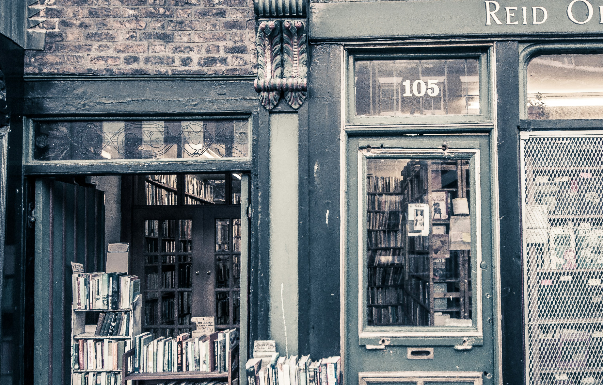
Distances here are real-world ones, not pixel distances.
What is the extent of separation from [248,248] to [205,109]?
1.21m

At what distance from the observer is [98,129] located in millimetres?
4415

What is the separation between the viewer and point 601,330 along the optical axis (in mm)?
3731

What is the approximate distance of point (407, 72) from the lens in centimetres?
425

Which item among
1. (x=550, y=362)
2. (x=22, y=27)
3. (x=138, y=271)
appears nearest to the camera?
(x=550, y=362)

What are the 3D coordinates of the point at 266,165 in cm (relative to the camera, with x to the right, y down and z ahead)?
(-27, -22, 413)

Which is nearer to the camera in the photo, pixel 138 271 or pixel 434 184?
pixel 434 184

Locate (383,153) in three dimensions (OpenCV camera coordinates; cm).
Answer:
(71, -33, 413)

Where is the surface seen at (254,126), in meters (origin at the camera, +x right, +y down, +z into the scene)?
(-0.37, -0.54, 4.21)

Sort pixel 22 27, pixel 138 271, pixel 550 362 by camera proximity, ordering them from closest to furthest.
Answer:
pixel 550 362 → pixel 22 27 → pixel 138 271

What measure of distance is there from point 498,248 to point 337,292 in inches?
53.9

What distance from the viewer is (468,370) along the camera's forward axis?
386 centimetres

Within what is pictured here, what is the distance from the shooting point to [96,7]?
4.44 m

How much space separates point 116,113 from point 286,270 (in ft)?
6.34

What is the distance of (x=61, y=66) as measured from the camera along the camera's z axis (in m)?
4.43

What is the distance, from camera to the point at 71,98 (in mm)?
4386

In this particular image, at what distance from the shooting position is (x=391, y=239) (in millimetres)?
4099

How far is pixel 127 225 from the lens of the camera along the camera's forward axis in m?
6.31

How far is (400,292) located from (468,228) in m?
0.80

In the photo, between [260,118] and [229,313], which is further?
[229,313]

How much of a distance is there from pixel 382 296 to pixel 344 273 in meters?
0.38

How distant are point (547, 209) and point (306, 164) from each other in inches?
80.7
